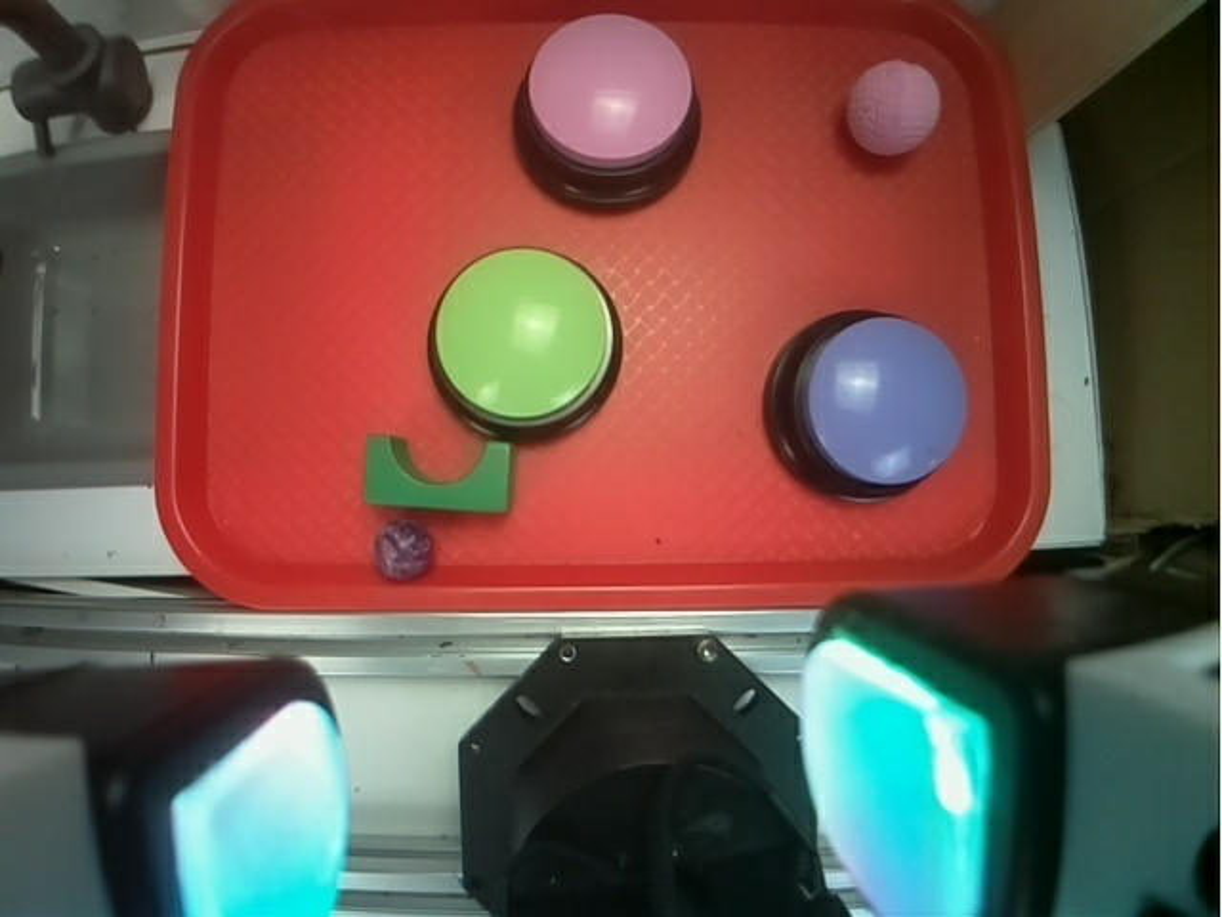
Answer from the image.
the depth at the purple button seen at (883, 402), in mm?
Roughly 261 millimeters.
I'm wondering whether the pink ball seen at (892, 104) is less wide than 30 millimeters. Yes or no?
no
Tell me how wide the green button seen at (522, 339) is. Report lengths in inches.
It's about 3.0 inches across.
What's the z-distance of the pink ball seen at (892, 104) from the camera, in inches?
The camera is 10.7 inches from the pink ball seen at (892, 104).
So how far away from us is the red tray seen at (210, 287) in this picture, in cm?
It's 30.1 centimeters away.
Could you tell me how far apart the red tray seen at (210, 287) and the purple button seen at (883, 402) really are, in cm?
The distance is about 31.7 centimeters.
